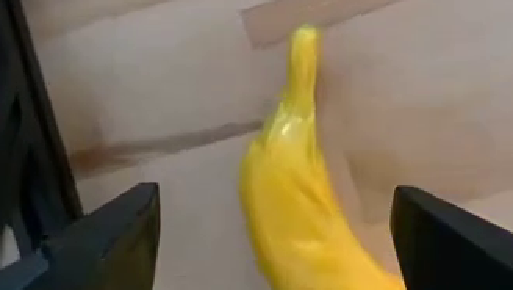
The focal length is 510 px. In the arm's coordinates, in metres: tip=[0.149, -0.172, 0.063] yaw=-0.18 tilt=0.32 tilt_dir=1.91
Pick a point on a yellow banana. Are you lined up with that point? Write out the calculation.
Yellow banana: at (327, 254)
Where the gripper would land: (298, 170)
Offset right in the image ≈ 0.010 m
Offset up in the image ≈ -0.025 m
Image right, in the arm's axes = (cos(yaw), sin(yaw)) = (cos(-0.18), sin(-0.18)) = (0.984, -0.179)
Image up, in the arm's axes = (-sin(yaw), cos(yaw)) = (0.179, 0.984)
Move = offset right × image right + offset up × image up = 0.010 × (0.984, -0.179) + (-0.025) × (0.179, 0.984) = (0.005, -0.026) m
Target = tip + move = (0.149, -0.172) + (0.005, -0.026) = (0.154, -0.198) m
Length of the move = √(0.005² + (-0.026)²) = 0.026 m
Lined up (within 0.02 m)? 0.026 ≥ 0.02, so no
